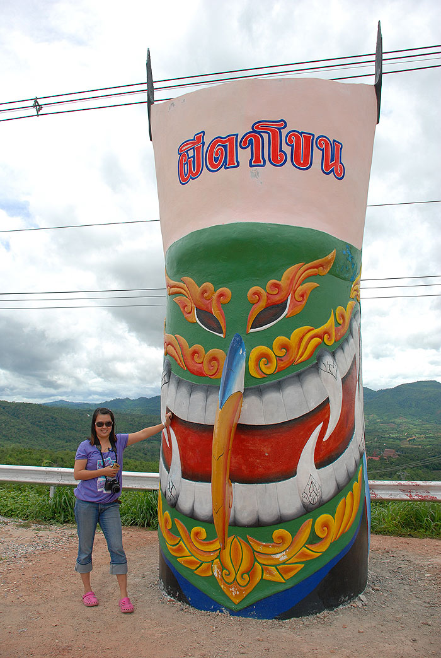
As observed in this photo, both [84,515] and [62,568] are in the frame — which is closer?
[84,515]

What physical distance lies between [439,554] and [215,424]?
11.2ft

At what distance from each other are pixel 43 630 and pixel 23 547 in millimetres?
2363

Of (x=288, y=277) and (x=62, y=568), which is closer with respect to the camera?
(x=288, y=277)

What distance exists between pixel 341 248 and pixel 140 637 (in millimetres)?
3423

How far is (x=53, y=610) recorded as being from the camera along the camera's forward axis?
4.05 metres

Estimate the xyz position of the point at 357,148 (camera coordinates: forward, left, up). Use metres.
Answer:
(4.45, -1.25, 1.64)

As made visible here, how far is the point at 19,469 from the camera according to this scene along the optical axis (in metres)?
7.62

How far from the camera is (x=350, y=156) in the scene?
438 centimetres

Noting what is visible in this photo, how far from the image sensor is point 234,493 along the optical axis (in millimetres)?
3832

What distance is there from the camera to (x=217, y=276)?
4.14m

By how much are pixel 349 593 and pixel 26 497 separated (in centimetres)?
568

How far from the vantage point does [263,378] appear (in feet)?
12.8

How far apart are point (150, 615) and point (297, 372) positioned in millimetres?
2249

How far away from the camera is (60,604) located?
164 inches

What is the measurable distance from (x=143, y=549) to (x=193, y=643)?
2430 millimetres

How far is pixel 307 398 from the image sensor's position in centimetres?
391

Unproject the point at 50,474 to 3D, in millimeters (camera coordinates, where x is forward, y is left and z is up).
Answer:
(7402, 2569, -2192)

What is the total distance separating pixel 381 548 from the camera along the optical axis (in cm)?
565

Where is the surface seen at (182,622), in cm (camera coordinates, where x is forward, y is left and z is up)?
(374, 29, -224)

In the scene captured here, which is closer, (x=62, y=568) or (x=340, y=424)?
(x=340, y=424)
